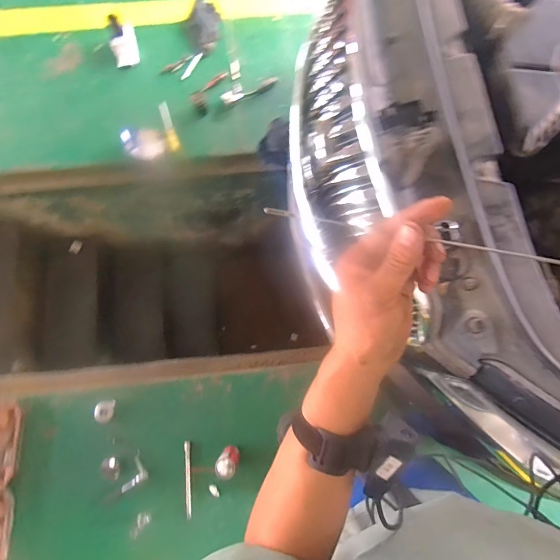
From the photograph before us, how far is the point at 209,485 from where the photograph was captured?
1.25 m

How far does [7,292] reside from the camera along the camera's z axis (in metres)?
1.82

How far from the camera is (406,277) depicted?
26.1 centimetres

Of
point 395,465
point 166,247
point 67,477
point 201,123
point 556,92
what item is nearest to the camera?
point 395,465

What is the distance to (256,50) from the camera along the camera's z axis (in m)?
1.59

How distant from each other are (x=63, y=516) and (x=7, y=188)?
53.61 inches

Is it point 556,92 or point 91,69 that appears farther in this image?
point 91,69

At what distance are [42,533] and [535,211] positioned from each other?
1751 millimetres

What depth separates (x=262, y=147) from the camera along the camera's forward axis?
155.0cm

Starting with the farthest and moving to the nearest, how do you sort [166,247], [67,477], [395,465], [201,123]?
[166,247] → [201,123] → [67,477] → [395,465]

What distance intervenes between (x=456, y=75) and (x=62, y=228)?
6.307 ft

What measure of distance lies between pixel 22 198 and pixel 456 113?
180.6cm

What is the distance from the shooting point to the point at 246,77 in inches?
62.20

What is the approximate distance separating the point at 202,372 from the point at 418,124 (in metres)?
1.07

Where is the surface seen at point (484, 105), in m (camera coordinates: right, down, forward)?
(0.413, -0.351, 0.730)

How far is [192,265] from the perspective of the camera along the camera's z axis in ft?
7.62

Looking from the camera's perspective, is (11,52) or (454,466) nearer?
(454,466)

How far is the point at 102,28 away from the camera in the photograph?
4.918ft

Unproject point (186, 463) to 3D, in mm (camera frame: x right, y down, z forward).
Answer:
(-323, 639, 1259)

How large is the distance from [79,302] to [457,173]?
6.680 feet

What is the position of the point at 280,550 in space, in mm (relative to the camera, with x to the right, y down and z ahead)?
(1, 230, 307)

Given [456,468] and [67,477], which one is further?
[67,477]

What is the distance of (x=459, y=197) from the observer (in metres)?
0.72
